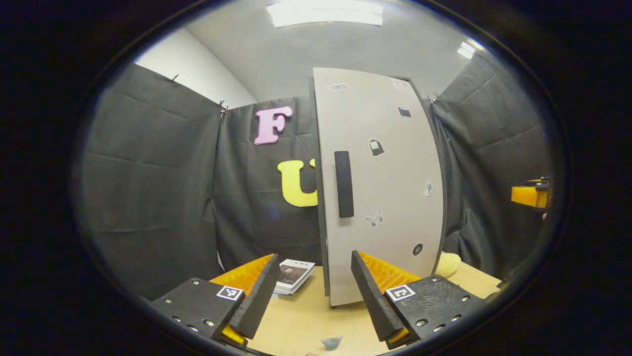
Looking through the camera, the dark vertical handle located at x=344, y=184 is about 0.38 m away.
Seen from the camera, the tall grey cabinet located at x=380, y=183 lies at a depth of 0.39 m.
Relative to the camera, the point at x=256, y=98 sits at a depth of 2.56 m.
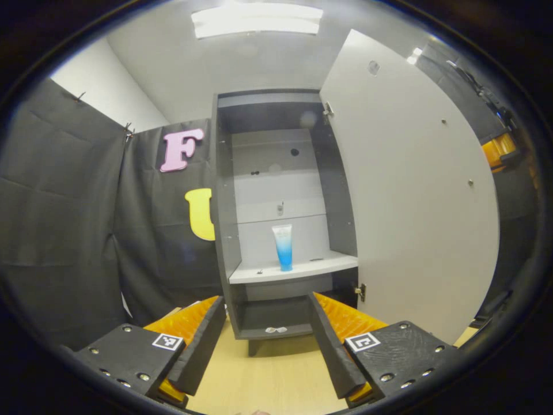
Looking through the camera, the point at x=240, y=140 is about 0.80 m away.
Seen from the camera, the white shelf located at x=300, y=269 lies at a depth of 0.48 m.
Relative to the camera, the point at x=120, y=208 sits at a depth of 0.87 m.
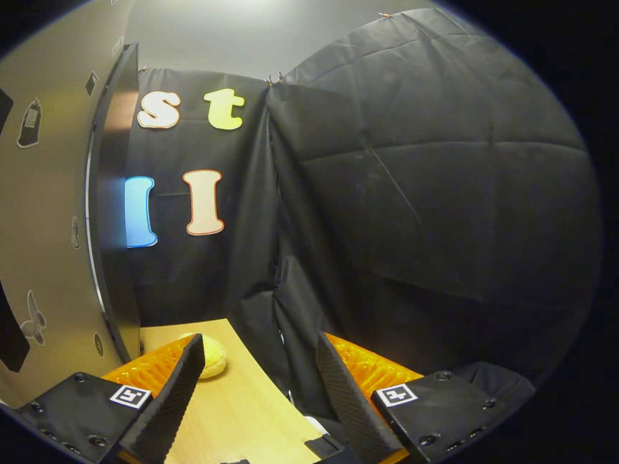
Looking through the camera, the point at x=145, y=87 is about 0.63 m away.
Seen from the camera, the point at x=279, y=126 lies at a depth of 0.94 m.
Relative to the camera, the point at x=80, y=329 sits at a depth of 0.14 m.
